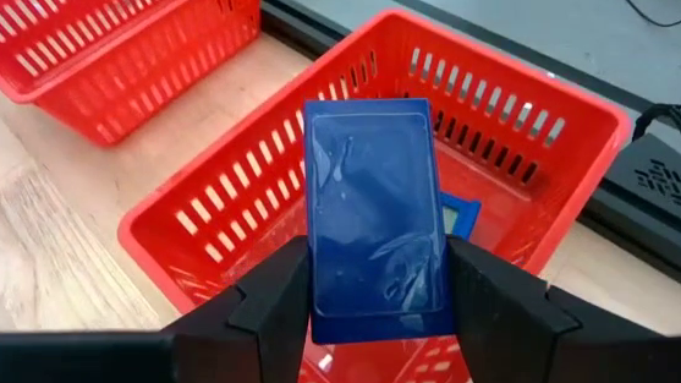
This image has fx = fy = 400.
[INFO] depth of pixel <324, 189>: 9.6 cm
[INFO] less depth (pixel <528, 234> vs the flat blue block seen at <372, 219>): the flat blue block seen at <372, 219>
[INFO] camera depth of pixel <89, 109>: 19.1 cm
